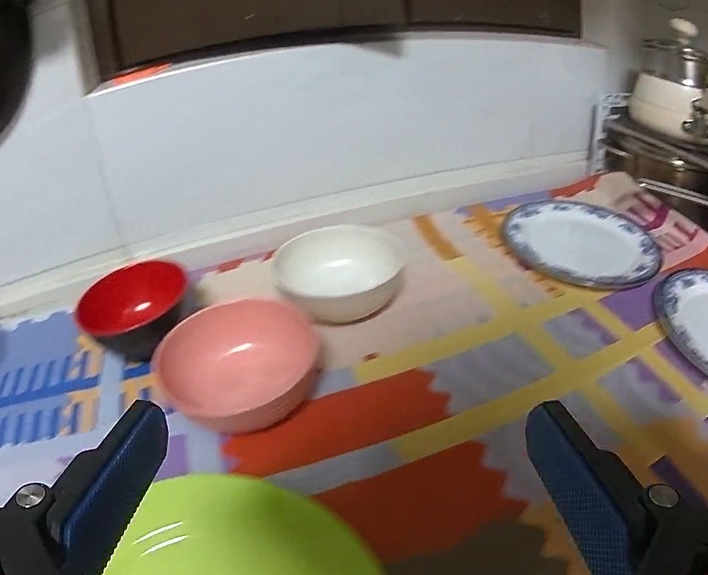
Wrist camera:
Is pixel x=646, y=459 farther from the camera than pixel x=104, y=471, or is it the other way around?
My answer is pixel x=646, y=459.
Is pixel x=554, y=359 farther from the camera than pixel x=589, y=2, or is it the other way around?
My answer is pixel x=589, y=2.
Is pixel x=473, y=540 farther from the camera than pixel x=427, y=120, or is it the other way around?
My answer is pixel x=427, y=120.
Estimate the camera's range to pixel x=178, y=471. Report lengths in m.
That's 0.281 meters.
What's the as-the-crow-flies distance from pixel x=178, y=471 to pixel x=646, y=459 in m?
0.344 meters
